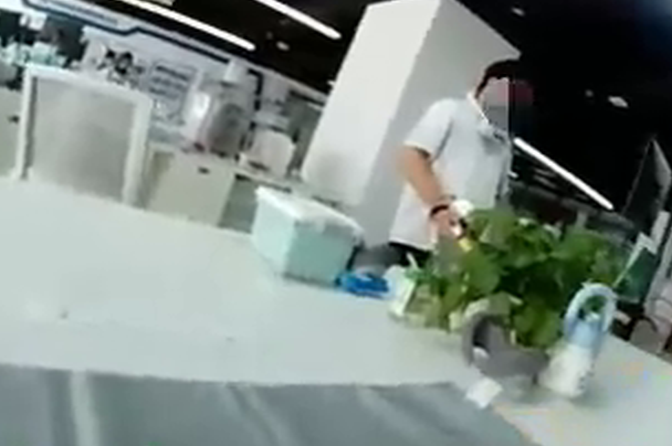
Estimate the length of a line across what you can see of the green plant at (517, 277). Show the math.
True size ≈ 19.6 cm
Opposite edges: (506, 324), (531, 219)
Size in pixels = √((531 − 506)² + (324 − 219)²) = 108 px
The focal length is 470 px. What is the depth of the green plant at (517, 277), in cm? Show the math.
Distance = focal length × true size ÷ size in pixels = 470 × 19.6 ÷ 108 = 85.3 cm
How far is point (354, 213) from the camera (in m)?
3.441
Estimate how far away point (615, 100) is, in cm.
393.0
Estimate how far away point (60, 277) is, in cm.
46.7
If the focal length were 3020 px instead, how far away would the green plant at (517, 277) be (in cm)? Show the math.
Distance = focal length × true size ÷ size in pixels = 3020 × 19.6 ÷ 108 = 548.1 cm
